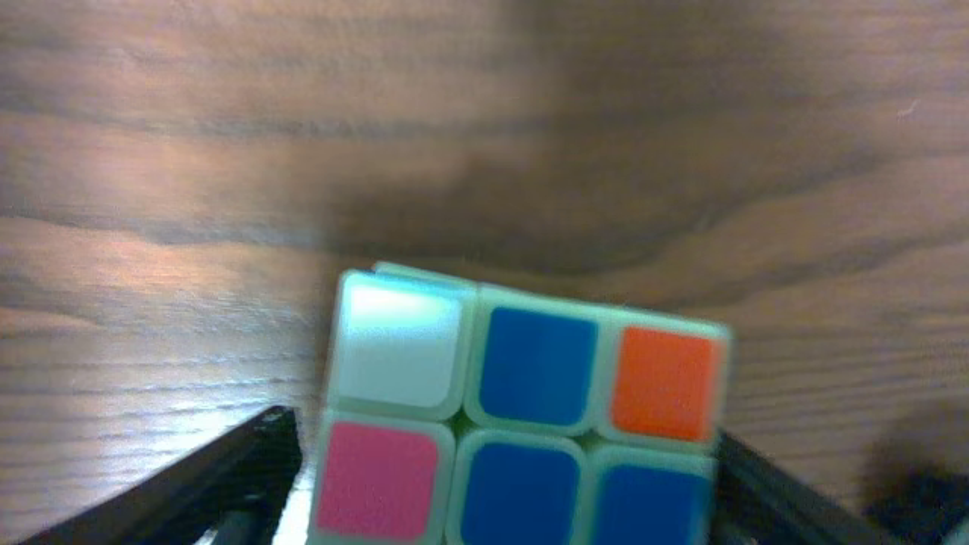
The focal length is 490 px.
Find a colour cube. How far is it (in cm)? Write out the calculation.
Position in the image: (523, 411)
Opposite edges: (326, 401), (715, 445)
Span in the image = √((715 - 326)² + (445 - 401)²) = 391 px
True span ≈ 5.4 cm
Depth = focal length × true span / span in the image = 490 × 5.4 / 391 = 6.8 cm
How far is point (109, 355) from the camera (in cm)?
11.5
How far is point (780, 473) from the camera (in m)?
0.072
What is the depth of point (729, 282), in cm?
13.1
